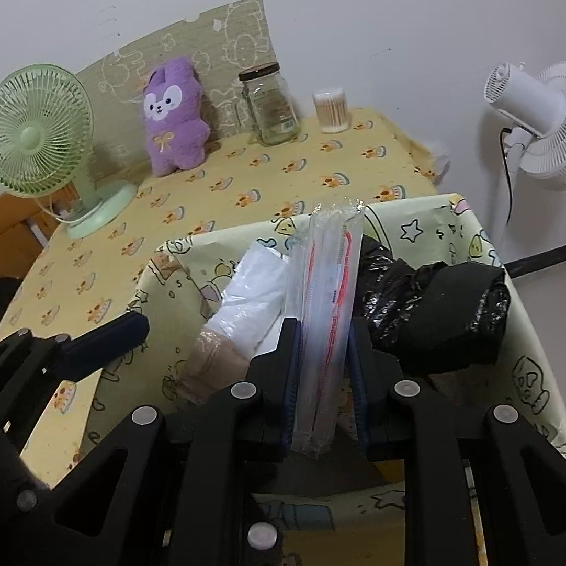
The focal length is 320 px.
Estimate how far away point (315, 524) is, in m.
0.068
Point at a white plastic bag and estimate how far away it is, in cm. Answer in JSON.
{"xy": [252, 290], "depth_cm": 16.5}
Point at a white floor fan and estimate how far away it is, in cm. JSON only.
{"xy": [561, 122], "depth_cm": 45.4}
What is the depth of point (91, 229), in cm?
47.2
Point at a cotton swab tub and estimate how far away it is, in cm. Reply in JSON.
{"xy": [333, 109], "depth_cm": 51.4}
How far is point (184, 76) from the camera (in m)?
0.504
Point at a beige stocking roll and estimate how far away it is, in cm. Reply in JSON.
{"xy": [210, 365], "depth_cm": 14.2}
